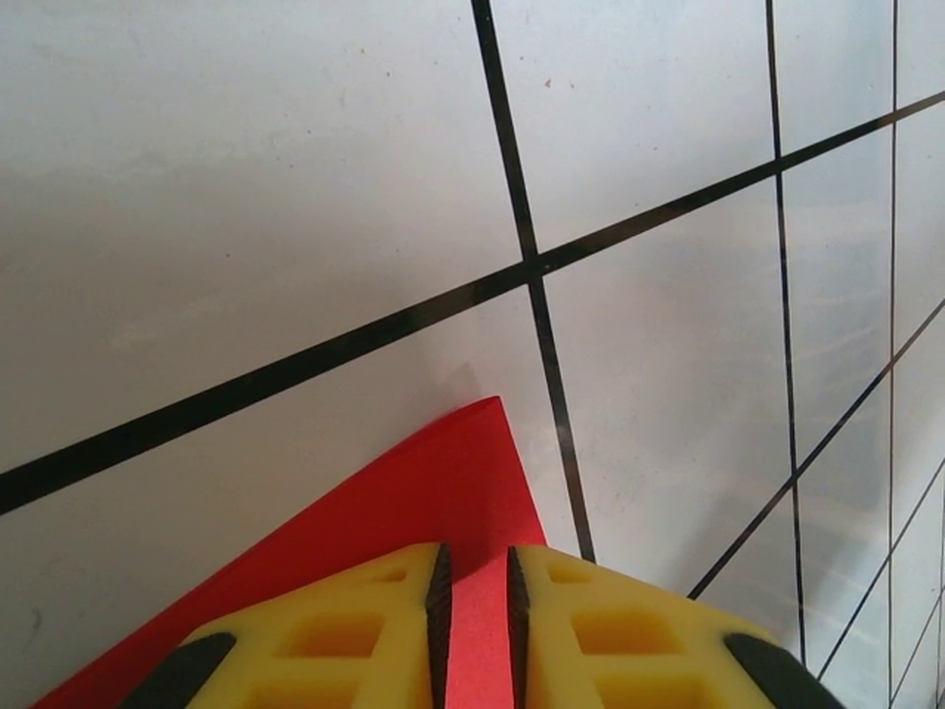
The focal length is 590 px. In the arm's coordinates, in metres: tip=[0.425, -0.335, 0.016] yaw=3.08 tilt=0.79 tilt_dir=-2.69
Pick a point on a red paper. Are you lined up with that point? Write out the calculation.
Red paper: pixel (451, 486)
Spot straight below the gripper: (460, 561)
Gap right in the picture: about -0.002 m
Gap up in the picture: about 0.013 m
Picture right, in the arm's axes = (cos(yaw), sin(yaw)) = (cos(3.08), sin(3.08)) = (-0.998, 0.062)
Picture up, in the arm's axes = (-sin(yaw), cos(yaw)) = (-0.062, -0.998)
Move = gap right * picture right + gap up * picture up = -0.002 * (-0.998, 0.062) + 0.013 * (-0.062, -0.998) = (0.001, -0.013) m
Target = tip + move = (0.425, -0.335) + (0.001, -0.013) = (0.426, -0.348) m
Length of the move = sqrt(0.001^2 + (-0.013)^2) = 0.013 m
Lined up (within 0.02 m)? 0.013 < 0.02, so yes
